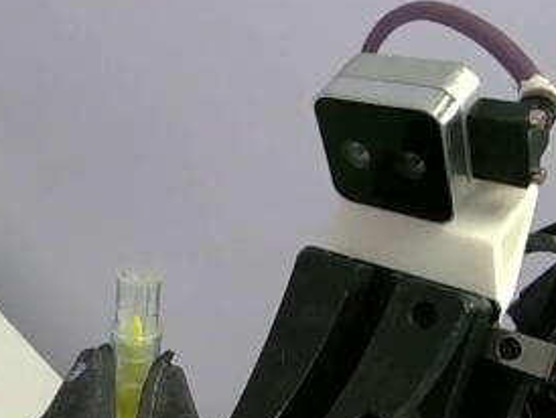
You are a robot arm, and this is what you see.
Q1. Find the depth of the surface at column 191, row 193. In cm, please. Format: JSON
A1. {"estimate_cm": 73.4}

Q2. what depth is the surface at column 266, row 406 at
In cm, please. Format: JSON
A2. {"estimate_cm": 20.9}

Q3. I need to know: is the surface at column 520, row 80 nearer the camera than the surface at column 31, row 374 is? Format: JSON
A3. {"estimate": true}

